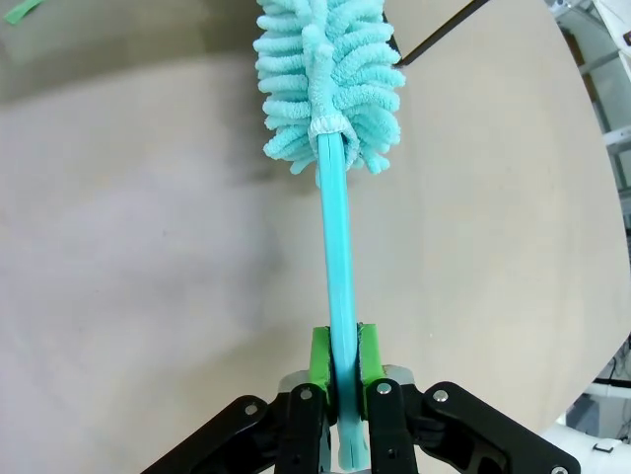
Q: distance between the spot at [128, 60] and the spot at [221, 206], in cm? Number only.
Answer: 12.1
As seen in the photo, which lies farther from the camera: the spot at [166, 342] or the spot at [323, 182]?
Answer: spot at [166, 342]
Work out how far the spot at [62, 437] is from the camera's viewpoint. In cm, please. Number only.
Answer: 15.5
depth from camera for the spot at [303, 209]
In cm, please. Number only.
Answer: 22.8
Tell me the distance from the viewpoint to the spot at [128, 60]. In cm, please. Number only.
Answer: 19.2
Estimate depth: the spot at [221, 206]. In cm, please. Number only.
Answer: 20.9
